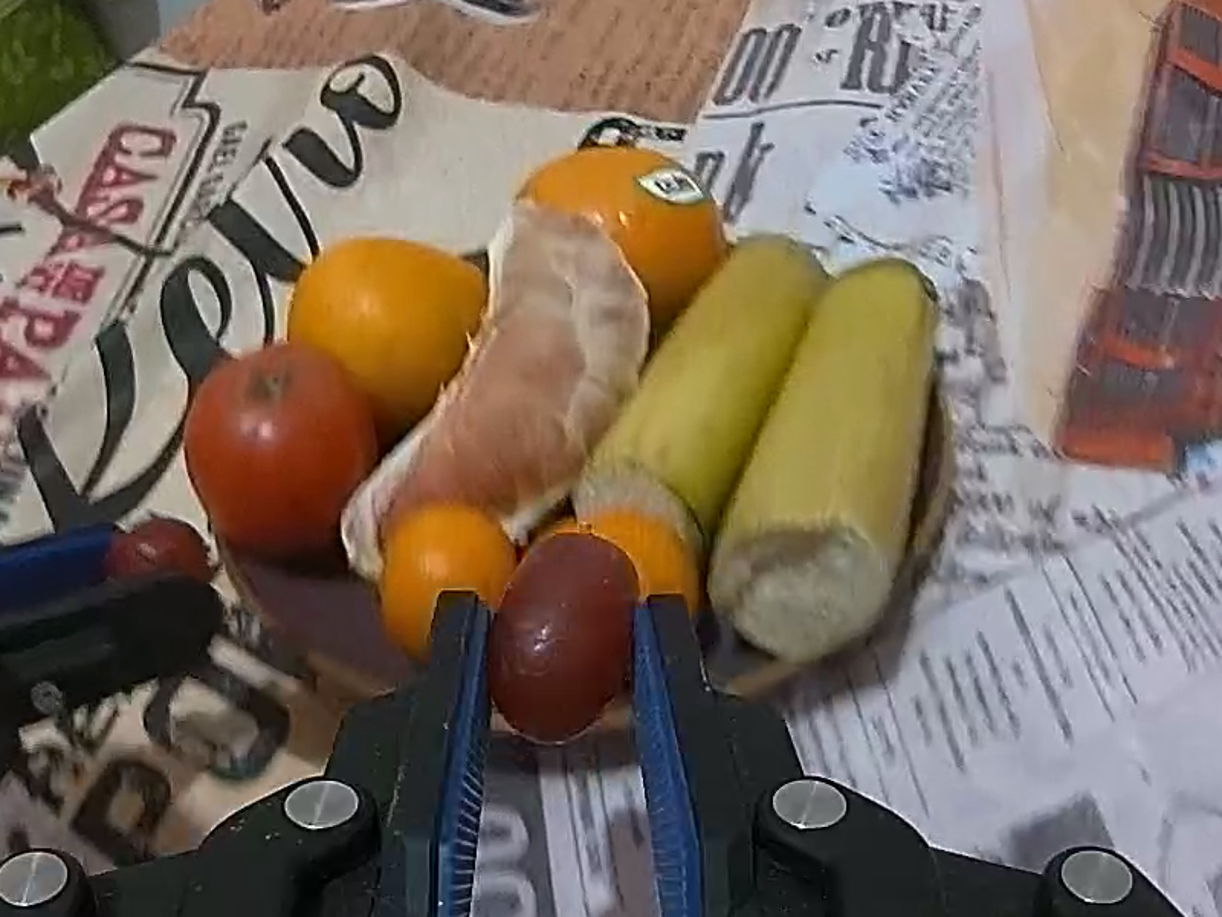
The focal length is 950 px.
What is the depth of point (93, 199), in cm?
41.2
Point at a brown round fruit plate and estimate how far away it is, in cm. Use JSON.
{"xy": [327, 615], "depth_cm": 20.6}
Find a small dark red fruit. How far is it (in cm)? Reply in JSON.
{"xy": [556, 650], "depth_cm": 10.8}
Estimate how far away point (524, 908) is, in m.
0.17
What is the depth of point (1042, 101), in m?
0.30
